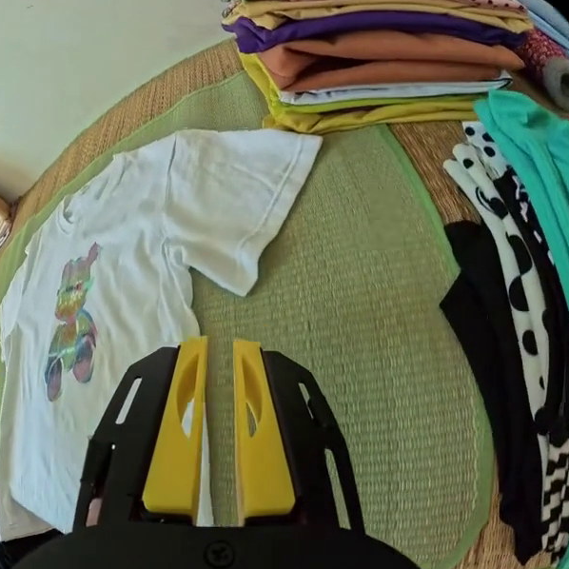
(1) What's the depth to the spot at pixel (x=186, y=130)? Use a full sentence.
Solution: The estimated depth of the spot at pixel (x=186, y=130) from the camera is 36.2 centimeters.
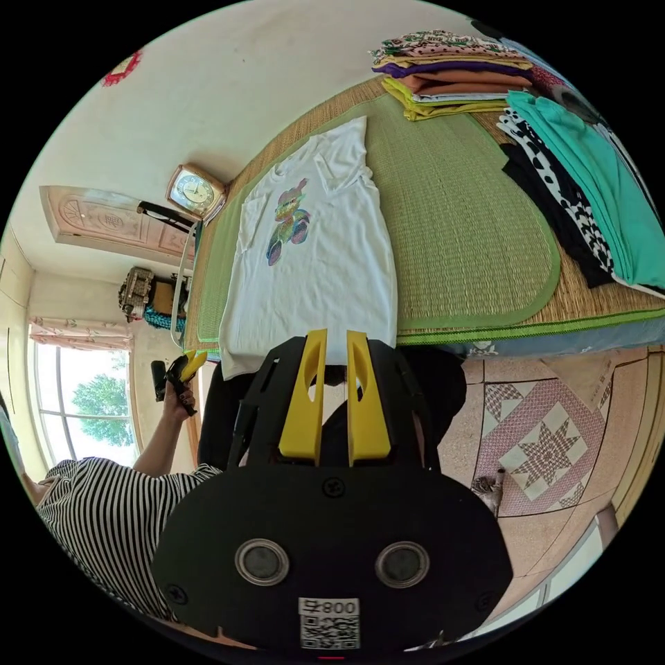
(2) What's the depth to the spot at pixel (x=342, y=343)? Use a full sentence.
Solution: The estimated depth of the spot at pixel (x=342, y=343) from the camera is 29.1 centimeters.
